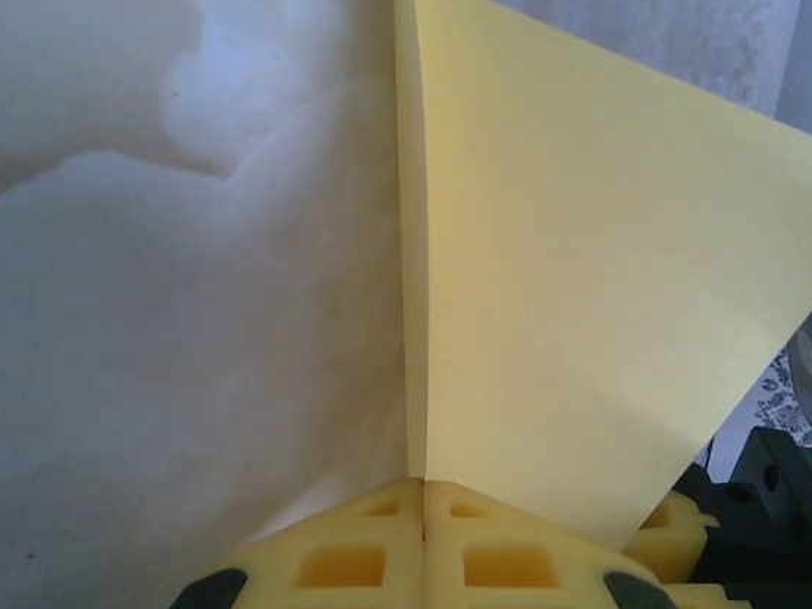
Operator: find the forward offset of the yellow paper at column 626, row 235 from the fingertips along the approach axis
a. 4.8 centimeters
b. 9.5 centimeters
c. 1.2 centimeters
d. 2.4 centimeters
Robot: d
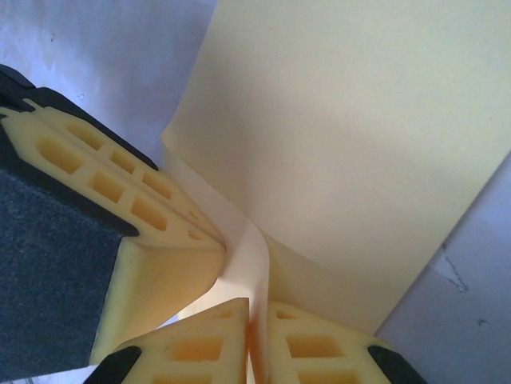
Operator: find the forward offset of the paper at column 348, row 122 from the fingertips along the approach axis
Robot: 1.3 centimeters
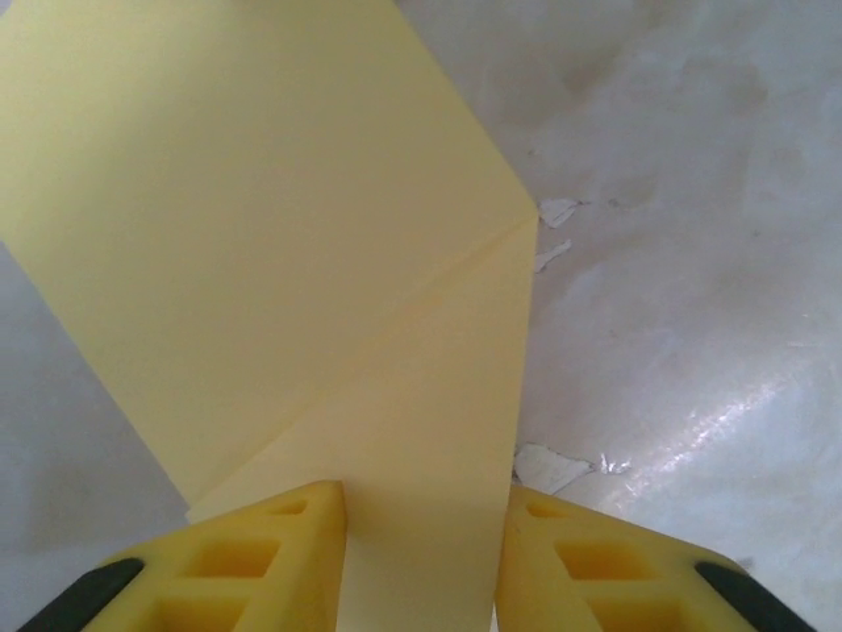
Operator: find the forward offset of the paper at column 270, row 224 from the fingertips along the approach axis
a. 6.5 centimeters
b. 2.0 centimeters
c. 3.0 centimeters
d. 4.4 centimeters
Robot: d
